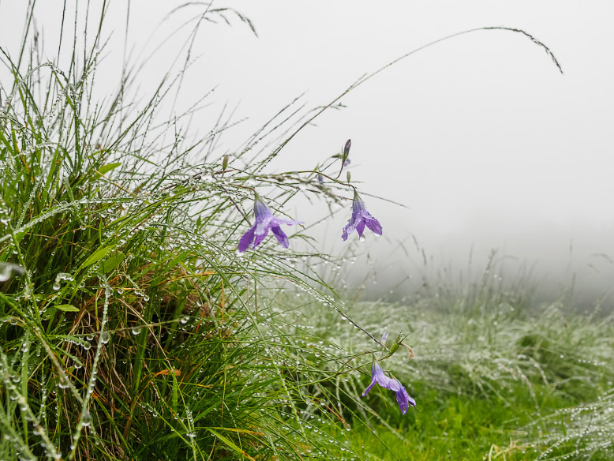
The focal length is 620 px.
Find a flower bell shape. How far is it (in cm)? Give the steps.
Pixel: (264, 227)
Opposite edges: (239, 241), (300, 220)
Span in pixels = √((300 − 239)² + (241 − 220)²) = 65 px
Actual span ≈ 3.0 cm
Distance from the camera = focal length × actual span / span in pixels = 620 × 3.0 / 65 = 28.6 cm
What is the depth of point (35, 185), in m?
0.368
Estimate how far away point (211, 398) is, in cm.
37.7
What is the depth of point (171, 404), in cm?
37.4
